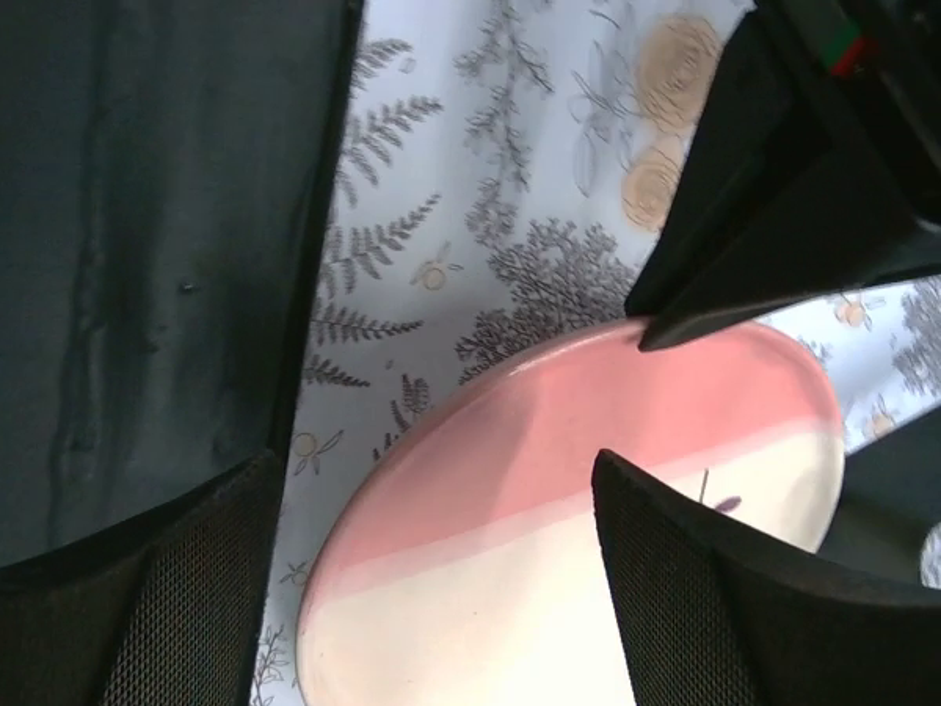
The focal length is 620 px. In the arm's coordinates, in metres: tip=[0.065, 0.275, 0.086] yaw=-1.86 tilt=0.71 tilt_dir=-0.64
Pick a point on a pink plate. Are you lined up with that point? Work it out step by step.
Pink plate: pixel (458, 628)
Spot straight below the gripper: (424, 450)
Error right in the picture: about 0.018 m
Error up in the picture: about -0.072 m
Picture right, in the arm's axes = (cos(yaw), sin(yaw)) = (cos(-1.86), sin(-1.86)) = (-0.285, -0.958)
Picture up, in the arm's axes = (-sin(yaw), cos(yaw)) = (0.958, -0.285)
Move = error right * picture right + error up * picture up = 0.018 * (-0.285, -0.958) + (-0.072) * (0.958, -0.285) = (-0.074, 0.003) m
Target = tip + move = (0.065, 0.275) + (-0.074, 0.003) = (-0.009, 0.278) m
Distance to move = sqrt((-0.074)^2 + 0.003^2) = 0.074 m
Lined up (within 0.02 m)? 0.074 >= 0.02, so no
